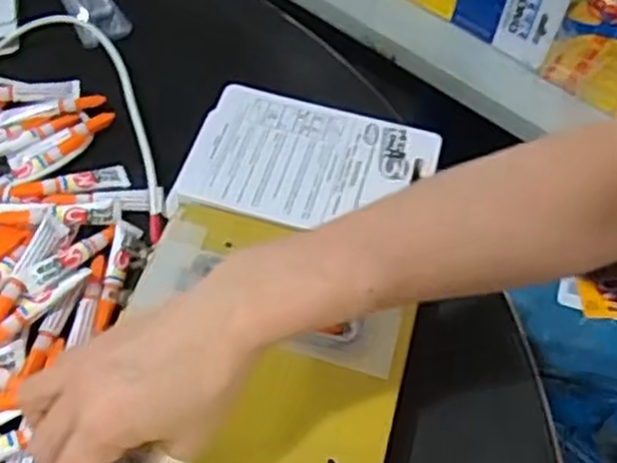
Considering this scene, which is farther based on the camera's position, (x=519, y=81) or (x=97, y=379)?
(x=519, y=81)

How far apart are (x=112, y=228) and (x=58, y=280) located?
6.0cm

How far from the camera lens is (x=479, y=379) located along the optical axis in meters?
0.48

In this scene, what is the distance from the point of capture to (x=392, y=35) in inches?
26.41

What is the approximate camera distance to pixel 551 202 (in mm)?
348

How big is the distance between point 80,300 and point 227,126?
164 millimetres

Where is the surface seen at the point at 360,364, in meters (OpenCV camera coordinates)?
(0.029, 0.076, 0.439)

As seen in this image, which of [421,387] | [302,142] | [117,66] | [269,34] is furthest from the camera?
[269,34]

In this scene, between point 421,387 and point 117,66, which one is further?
point 117,66

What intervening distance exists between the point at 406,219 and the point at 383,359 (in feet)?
0.39

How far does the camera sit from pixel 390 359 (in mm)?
439

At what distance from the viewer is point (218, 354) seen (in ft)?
1.09

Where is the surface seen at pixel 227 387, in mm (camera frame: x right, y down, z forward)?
(-37, 70, 340)

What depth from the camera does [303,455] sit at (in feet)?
1.35

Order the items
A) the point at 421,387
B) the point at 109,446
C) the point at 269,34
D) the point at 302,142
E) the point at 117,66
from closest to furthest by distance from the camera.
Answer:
the point at 109,446
the point at 421,387
the point at 302,142
the point at 117,66
the point at 269,34

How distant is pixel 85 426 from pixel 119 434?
16 mm

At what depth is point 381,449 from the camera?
418 mm

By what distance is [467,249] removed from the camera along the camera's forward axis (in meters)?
0.35

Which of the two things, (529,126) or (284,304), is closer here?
(284,304)

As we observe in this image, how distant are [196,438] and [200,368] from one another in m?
0.04

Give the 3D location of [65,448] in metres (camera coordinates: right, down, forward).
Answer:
(-0.110, 0.098, 0.338)

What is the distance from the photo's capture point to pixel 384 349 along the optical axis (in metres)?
0.44

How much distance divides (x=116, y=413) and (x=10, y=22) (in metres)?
0.43
